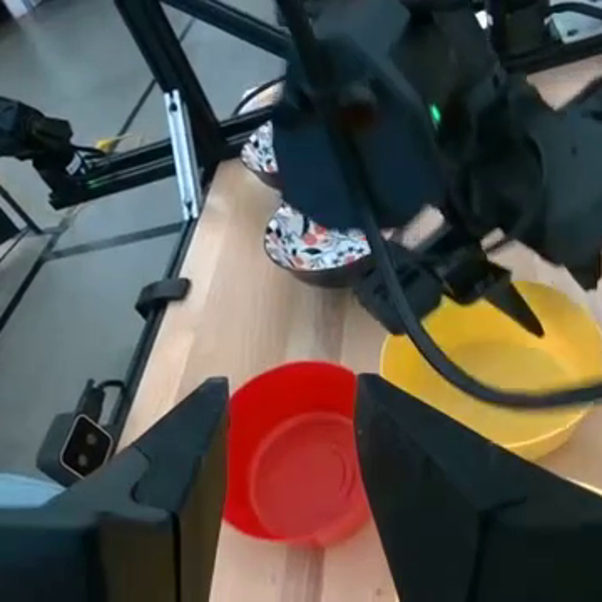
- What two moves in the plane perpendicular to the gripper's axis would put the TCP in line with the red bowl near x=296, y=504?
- right: 2.8 centimetres, down: 18.3 centimetres
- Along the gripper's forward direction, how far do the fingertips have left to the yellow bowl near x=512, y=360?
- 21.6 centimetres
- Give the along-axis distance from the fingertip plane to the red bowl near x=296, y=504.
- 18.1 centimetres
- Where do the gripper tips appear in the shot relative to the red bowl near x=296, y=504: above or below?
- above
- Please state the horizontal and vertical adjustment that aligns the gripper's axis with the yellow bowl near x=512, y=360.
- right: 16.7 centimetres, down: 9.9 centimetres
